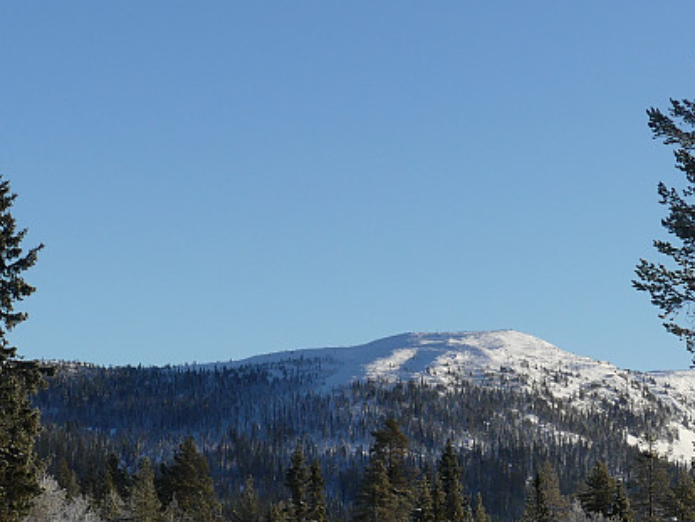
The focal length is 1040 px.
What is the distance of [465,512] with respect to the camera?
216 feet

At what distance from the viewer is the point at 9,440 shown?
30.4 meters

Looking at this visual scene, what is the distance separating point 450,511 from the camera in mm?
64538

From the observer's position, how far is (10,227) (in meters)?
31.6

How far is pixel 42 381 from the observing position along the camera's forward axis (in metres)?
31.5

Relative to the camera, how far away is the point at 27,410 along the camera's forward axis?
31.0m

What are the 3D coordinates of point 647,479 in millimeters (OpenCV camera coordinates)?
(19129, 13933, 64528)

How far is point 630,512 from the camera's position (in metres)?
59.2

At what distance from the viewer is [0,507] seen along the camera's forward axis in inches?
1184

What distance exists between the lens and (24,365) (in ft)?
103
